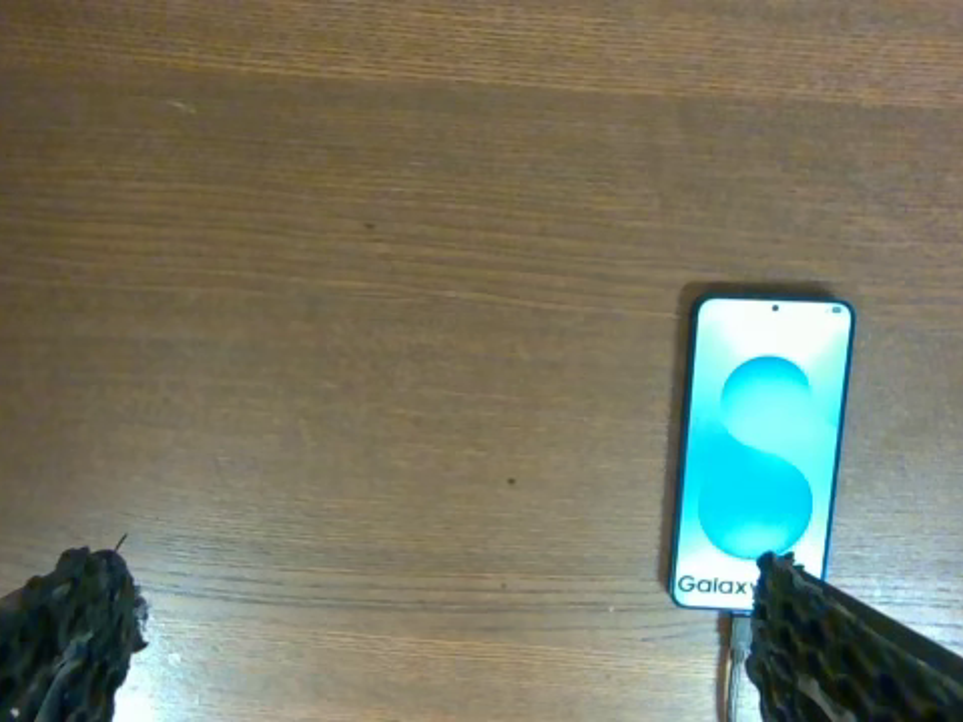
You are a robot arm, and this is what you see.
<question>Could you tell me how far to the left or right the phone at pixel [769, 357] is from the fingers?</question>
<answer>15.1 centimetres right or so.</answer>
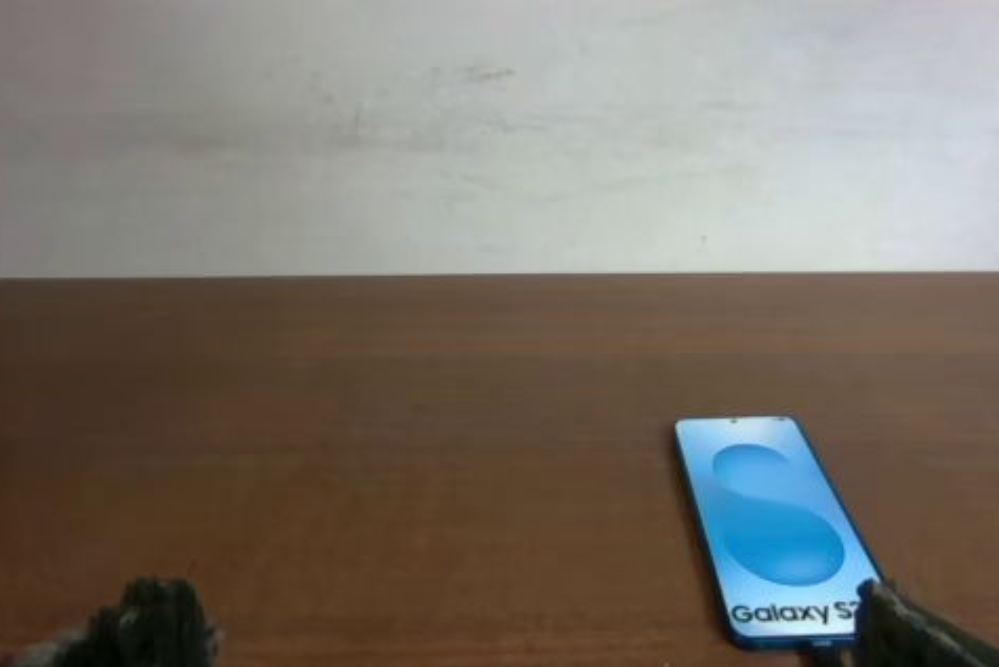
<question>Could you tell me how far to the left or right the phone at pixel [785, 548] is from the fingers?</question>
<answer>11.6 centimetres right or so.</answer>
